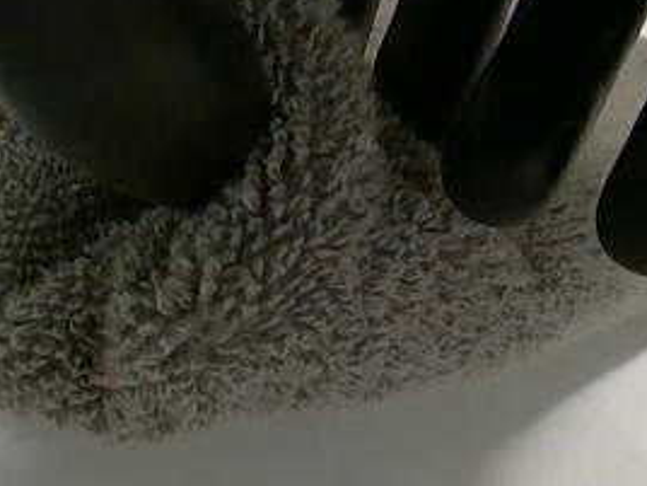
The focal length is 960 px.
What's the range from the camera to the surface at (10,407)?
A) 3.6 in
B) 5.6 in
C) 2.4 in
B) 5.6 in

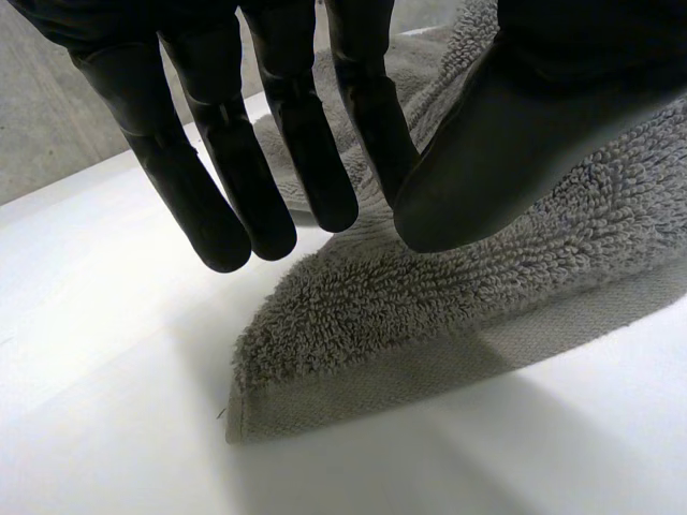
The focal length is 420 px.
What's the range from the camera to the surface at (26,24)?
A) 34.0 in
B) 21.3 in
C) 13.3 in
B) 21.3 in

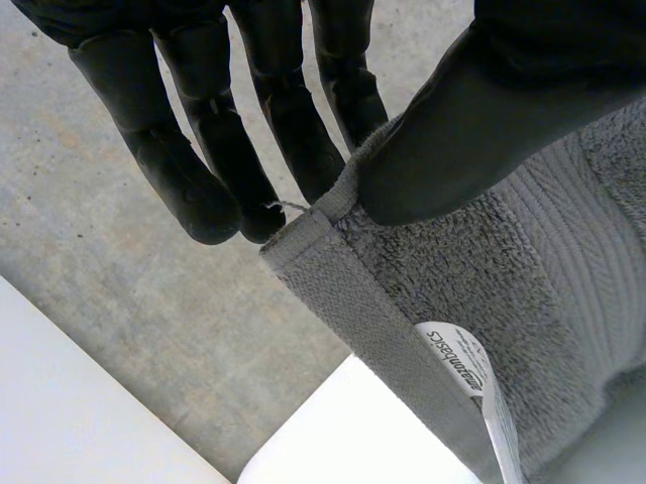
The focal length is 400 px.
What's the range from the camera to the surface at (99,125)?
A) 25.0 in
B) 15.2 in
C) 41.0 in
A) 25.0 in

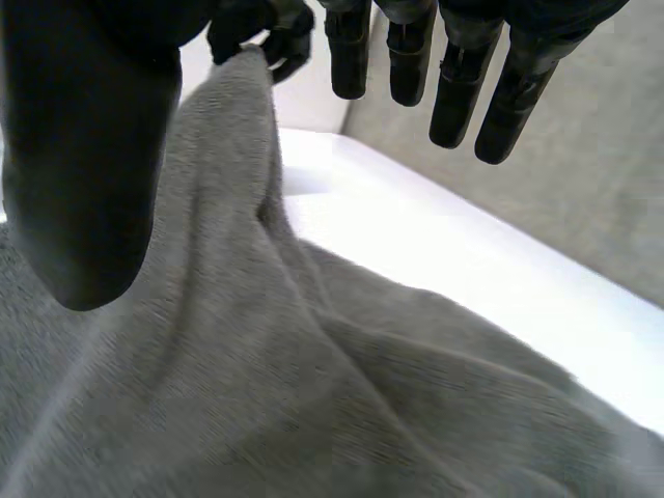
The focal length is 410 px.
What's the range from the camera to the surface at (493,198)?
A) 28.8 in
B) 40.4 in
A) 28.8 in

